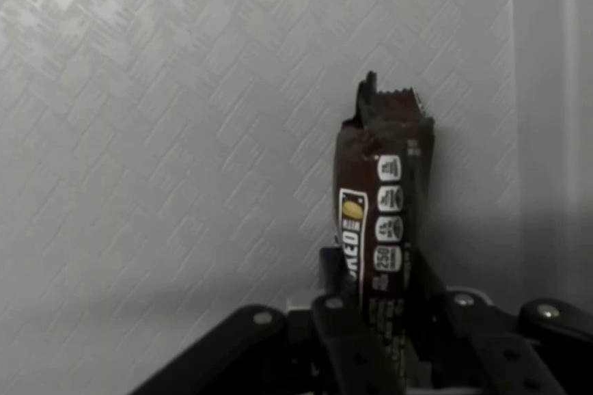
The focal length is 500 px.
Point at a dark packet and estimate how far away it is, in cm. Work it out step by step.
Pixel: (387, 135)
Opposite edges: (336, 222), (417, 231)
Span in the image = √((417 - 336)² + (231 - 222)²) = 81 px
True span ≈ 2.2 cm
Distance = focal length · true span / span in the image = 500 · 2.2 / 81 = 13.6 cm
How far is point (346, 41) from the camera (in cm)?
16.0
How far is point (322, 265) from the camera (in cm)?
15.2
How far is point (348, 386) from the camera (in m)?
0.087
